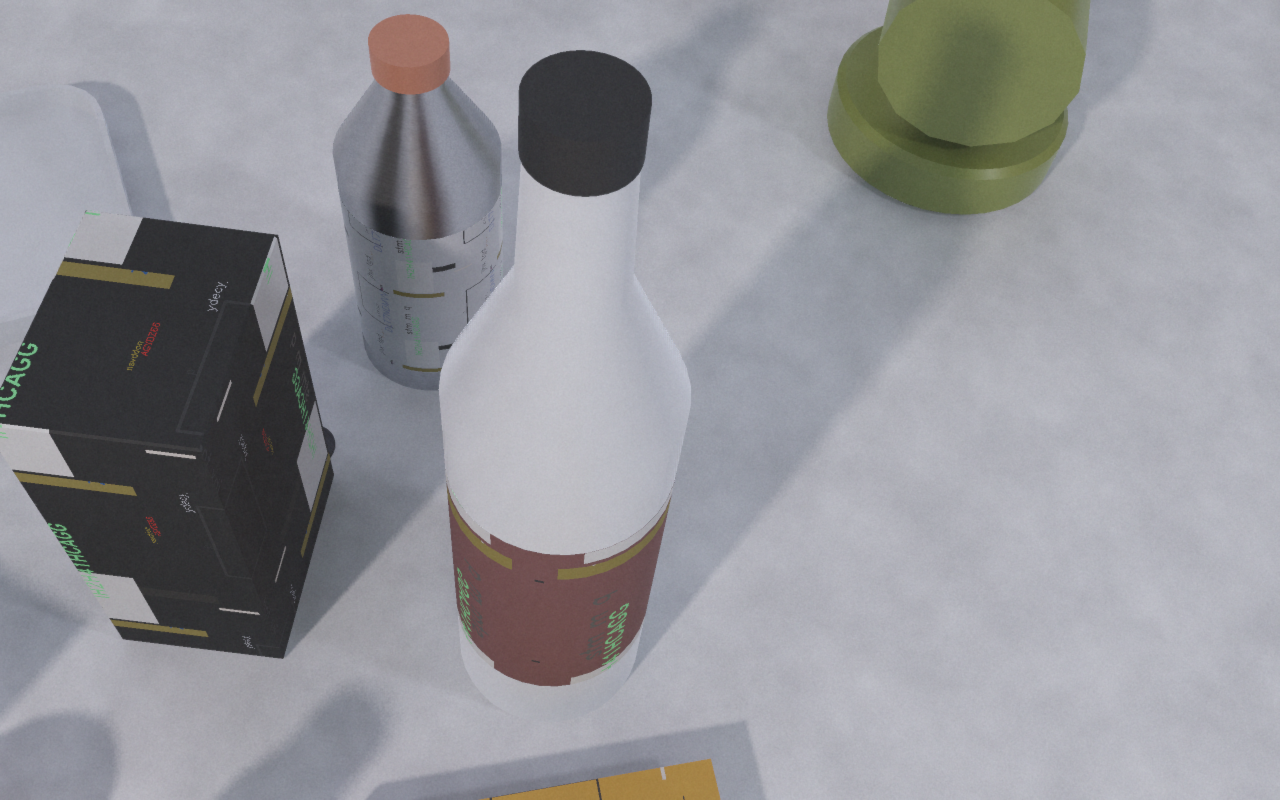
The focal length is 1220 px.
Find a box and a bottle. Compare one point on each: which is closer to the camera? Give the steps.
Box: pixel (173, 431), depth ~ 37.2 cm
Bottle: pixel (418, 202), depth ~ 48.1 cm
Depths: 37.2 < 48.1
Closer to the camera: box
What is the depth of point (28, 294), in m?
0.593
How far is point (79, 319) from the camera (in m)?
0.392
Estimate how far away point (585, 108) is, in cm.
27.0
